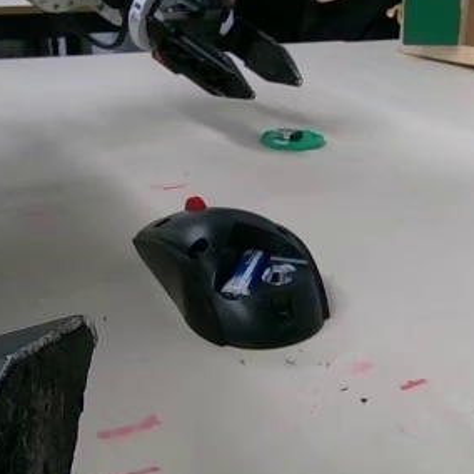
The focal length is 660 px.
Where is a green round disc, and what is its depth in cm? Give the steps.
Position in the image: (277, 139)
Opposite edges: (261, 140), (324, 140)
Span in the image = 324 - 261 = 63 px
Physical span: about 4.8 cm
Distance from the camera = focal length * physical span / span in the image = 660 * 4.8 / 63 = 50.3 cm
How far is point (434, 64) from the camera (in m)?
0.905
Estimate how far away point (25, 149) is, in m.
0.471
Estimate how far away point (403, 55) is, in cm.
96.7
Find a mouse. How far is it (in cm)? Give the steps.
Position in the image: (244, 282)
Opposite edges: (183, 314), (294, 234)
Span in the image = sqrt((294 - 183)^2 + (314 - 234)^2) = 137 px
Physical span: about 5.9 cm
Distance from the camera = focal length * physical span / span in the image = 660 * 5.9 / 137 = 28.4 cm
